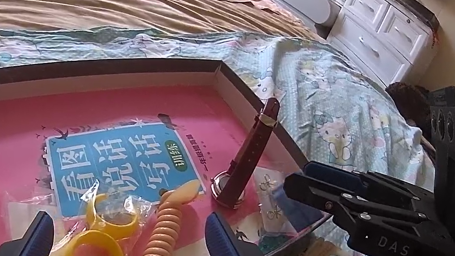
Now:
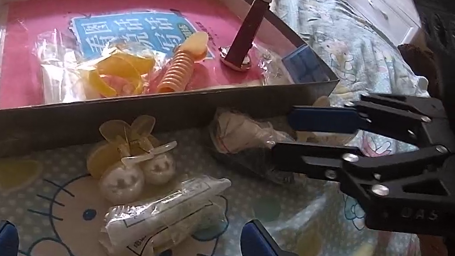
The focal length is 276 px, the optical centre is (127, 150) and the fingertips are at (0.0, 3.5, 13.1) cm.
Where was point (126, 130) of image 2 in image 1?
out of view
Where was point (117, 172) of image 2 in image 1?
out of view
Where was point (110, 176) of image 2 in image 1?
out of view
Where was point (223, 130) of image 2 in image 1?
out of view
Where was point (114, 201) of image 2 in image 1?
out of view
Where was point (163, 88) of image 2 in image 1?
out of view
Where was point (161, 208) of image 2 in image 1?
out of view
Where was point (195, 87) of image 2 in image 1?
[182, 250]
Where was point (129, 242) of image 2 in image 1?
out of view
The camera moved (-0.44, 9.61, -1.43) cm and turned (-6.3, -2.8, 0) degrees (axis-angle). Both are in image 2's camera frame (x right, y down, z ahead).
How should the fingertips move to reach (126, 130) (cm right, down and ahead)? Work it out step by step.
In image 1: out of view, so can't triangulate
Depth ≈ 14.4 cm
Right of the camera = (x − centre x) × depth ÷ focal length = (126 − 127) × 14.4 ÷ 276 = -0.1 cm
Down from the camera = (y − centre y) × depth ÷ focal length = (130 − 150) × 14.4 ÷ 276 = -1.0 cm
From the fingertips = (right, down, depth) − fingertips = (-0.1, -1.0, 14.4) − (0.0, 3.5, 13.1) = (-0.1, -4.5, 1.3) cm
Would closing now pinch that exact spot? no
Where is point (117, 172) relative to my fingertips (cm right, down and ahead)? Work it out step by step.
In image 1: out of view, so can't triangulate
Depth ≈ 13.4 cm
Right of the camera = (x − centre x) × depth ÷ focal length = (117 − 127) × 13.4 ÷ 276 = -0.5 cm
Down from the camera = (y − centre y) × depth ÷ focal length = (172 − 150) × 13.4 ÷ 276 = 1.1 cm
From the fingertips = (right, down, depth) − fingertips = (-0.5, 1.1, 13.4) − (0.0, 3.5, 13.1) = (-0.5, -2.4, 0.3) cm
Would closing now pinch that exact spot? no
